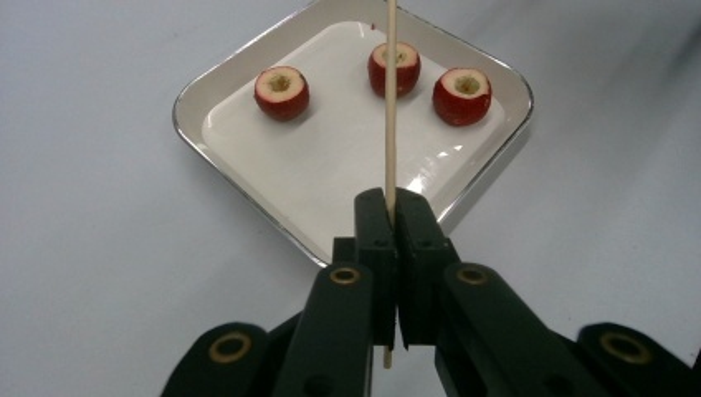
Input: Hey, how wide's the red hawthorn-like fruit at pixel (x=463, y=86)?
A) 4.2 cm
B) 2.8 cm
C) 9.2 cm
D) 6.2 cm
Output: B
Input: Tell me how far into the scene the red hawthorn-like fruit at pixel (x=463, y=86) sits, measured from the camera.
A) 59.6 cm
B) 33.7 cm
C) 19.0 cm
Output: C
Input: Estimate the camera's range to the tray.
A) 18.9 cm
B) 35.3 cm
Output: A
